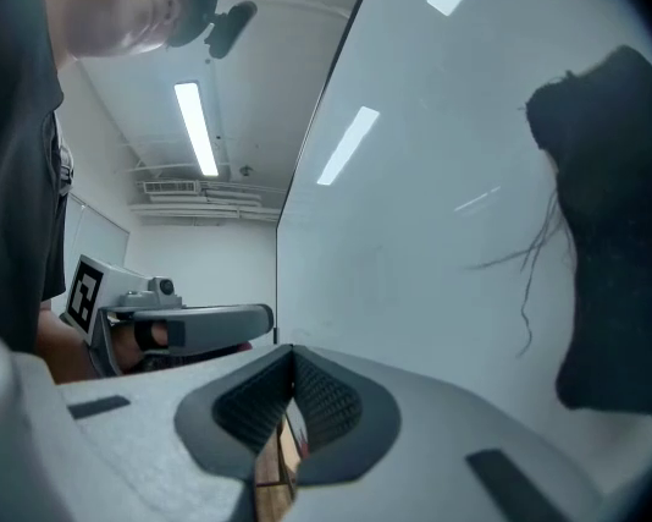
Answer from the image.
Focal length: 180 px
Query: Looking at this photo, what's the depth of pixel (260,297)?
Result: Roughly 10.1 ft.
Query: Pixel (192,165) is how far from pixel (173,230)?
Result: I'd say 4.3 ft.
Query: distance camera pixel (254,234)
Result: Depth: 10.7 ft.
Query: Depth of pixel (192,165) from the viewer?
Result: Approximately 7.4 ft.
